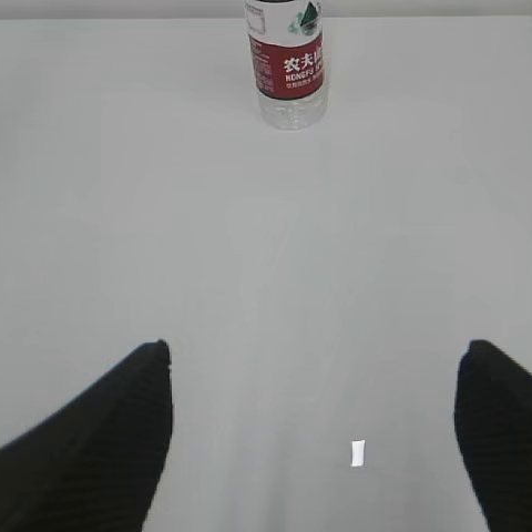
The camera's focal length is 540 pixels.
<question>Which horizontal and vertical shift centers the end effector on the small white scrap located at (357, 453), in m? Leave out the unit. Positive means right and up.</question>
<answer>0.029, -0.167</answer>
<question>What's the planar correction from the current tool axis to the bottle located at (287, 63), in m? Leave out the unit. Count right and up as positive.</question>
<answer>-0.012, 0.024</answer>
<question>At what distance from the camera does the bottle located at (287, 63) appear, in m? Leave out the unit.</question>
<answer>0.449</answer>
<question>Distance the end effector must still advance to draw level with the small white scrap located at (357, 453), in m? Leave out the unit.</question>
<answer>0.138</answer>
